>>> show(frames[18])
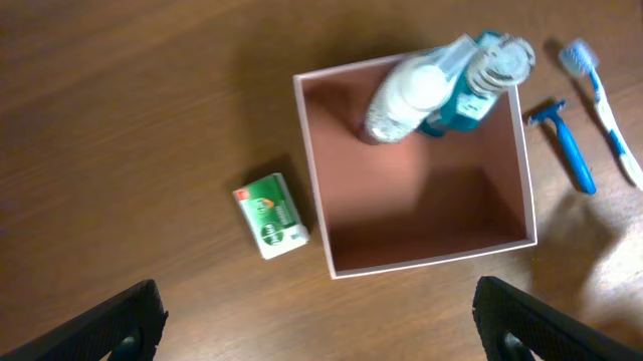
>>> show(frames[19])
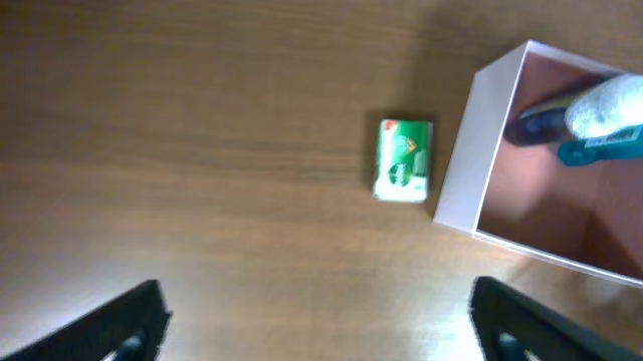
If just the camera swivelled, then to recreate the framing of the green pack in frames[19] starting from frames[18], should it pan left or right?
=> left
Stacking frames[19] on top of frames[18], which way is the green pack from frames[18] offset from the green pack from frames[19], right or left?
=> left
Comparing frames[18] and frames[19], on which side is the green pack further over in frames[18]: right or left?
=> left
